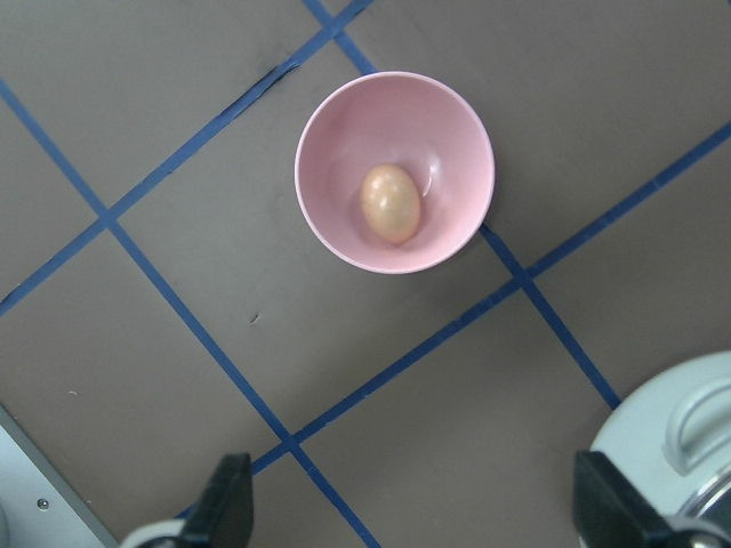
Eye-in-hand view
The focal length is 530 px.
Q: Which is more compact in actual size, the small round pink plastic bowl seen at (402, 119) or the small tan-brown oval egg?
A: the small tan-brown oval egg
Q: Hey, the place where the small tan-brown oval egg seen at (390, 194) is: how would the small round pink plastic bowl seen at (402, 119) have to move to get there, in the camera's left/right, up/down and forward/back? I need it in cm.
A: left 1.0 centimeters, down 5.7 centimeters, back 1.2 centimeters
